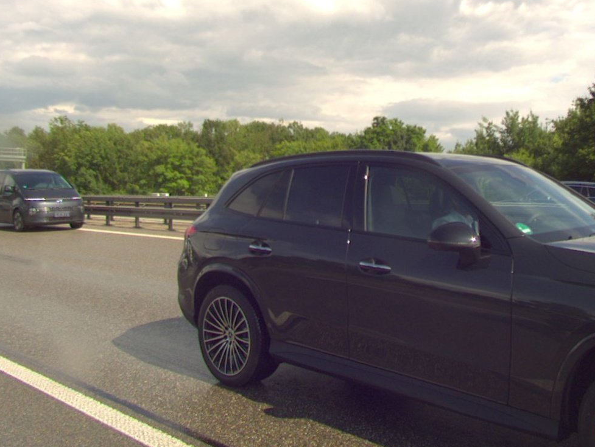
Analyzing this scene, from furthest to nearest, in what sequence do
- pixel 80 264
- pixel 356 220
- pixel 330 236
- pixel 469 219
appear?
1. pixel 80 264
2. pixel 356 220
3. pixel 330 236
4. pixel 469 219

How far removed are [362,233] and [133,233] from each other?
16093 mm

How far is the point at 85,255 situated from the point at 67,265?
4.91 feet

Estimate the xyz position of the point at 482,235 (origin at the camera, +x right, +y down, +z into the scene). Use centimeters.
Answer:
(146, 9, 470)

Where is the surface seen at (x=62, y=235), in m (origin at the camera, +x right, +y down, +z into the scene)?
(-6.96, 0.30, 18.69)

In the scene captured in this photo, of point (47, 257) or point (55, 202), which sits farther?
point (55, 202)

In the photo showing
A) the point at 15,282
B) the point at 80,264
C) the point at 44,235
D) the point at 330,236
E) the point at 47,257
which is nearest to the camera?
the point at 330,236

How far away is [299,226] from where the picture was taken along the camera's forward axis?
4.74 m

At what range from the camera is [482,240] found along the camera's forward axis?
469 centimetres

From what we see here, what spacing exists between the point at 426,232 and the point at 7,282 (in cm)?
742

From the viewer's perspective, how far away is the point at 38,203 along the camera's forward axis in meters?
19.5

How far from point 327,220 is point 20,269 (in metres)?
8.49

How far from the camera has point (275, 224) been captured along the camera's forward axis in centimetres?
418

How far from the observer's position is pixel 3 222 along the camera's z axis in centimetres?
2024

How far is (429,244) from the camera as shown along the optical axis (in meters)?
4.54

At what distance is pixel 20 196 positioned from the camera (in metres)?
19.6

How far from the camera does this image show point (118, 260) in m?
12.1

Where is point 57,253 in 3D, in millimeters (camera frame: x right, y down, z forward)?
(-5060, 597, 13336)

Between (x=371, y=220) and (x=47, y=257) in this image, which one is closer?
(x=371, y=220)

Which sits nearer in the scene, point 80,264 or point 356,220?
point 356,220

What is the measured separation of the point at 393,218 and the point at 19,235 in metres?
17.1

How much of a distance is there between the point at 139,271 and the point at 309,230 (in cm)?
717

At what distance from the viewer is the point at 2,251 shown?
46.9 feet
